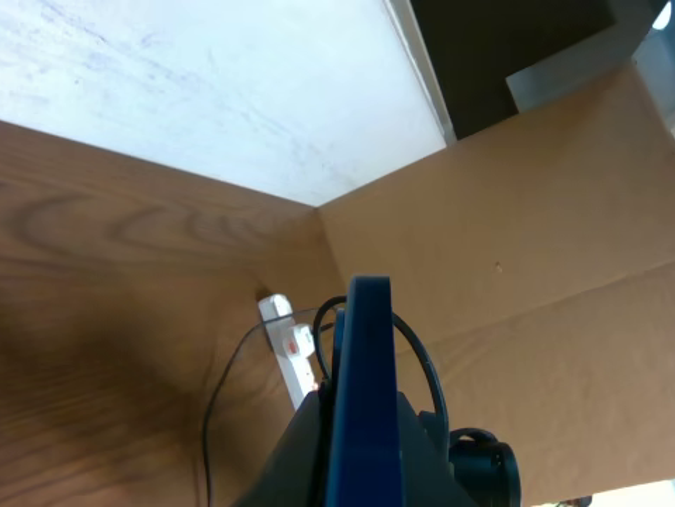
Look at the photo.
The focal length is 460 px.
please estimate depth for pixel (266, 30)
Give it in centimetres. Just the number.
43.6

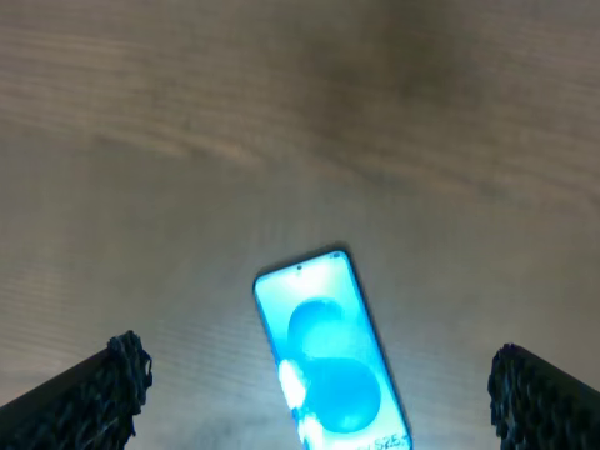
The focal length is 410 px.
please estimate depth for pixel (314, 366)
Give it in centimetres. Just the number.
29.5

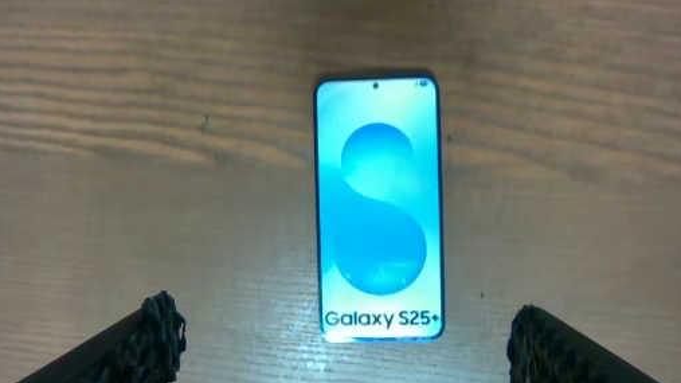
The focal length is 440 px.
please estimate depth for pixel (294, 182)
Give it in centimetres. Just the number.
27.3

